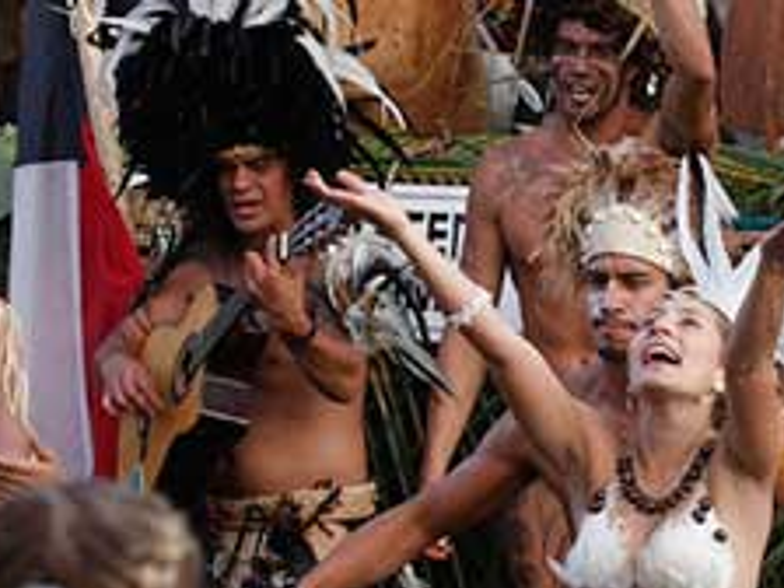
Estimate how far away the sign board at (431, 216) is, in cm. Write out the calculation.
Endpoints: (387, 190), (468, 190)
Real size: about 17.5 cm
Apparent size = 468 - 387 = 81 px
Focal length: about 5840 px
Depth = focal length * real size / apparent size = 5840 * 17.5 / 81 = 1261.7 cm
